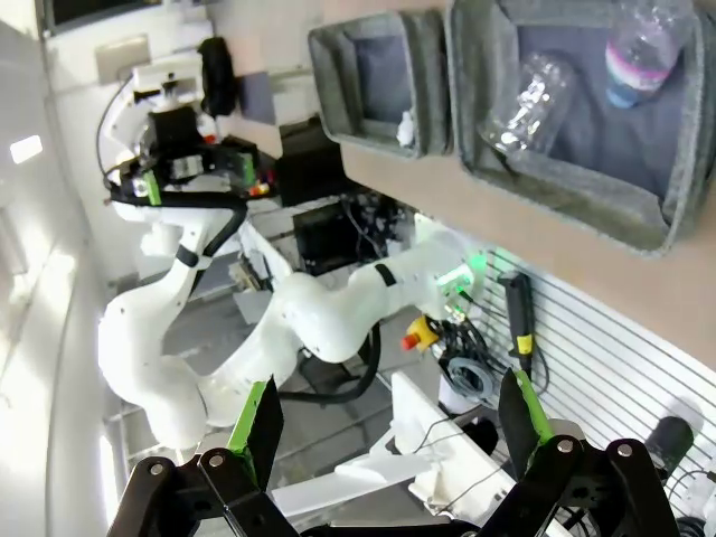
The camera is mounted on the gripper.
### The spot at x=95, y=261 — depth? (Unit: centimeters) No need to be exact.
Around 445cm

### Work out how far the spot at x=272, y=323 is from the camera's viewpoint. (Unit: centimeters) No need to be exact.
Around 75cm

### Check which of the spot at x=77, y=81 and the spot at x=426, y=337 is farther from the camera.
The spot at x=77, y=81

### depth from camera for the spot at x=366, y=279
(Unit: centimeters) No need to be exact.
Around 80cm

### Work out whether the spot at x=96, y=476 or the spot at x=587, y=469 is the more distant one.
The spot at x=96, y=476

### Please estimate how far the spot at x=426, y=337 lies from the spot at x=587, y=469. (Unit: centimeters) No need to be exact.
Around 98cm

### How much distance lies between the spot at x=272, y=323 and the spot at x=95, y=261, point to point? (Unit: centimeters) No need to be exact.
Around 484cm

